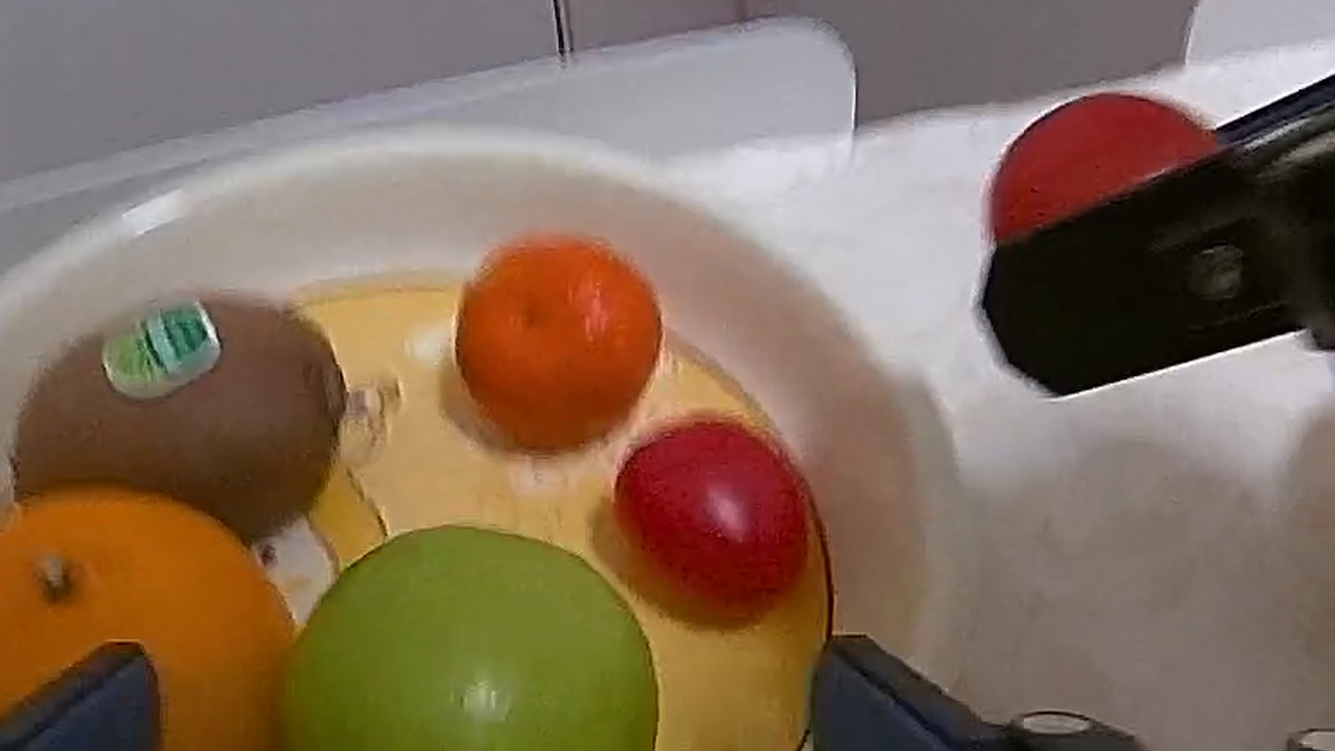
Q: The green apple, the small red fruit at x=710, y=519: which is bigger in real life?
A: The green apple.
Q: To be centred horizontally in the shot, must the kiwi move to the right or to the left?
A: Right.
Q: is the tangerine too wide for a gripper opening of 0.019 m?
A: Yep.
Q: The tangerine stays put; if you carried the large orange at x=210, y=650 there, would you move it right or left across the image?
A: Right.
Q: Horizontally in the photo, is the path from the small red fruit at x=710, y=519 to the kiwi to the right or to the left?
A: Left.
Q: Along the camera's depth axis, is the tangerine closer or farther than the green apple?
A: Farther.
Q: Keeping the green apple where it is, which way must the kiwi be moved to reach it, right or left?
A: Right.
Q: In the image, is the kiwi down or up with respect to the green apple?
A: Up.
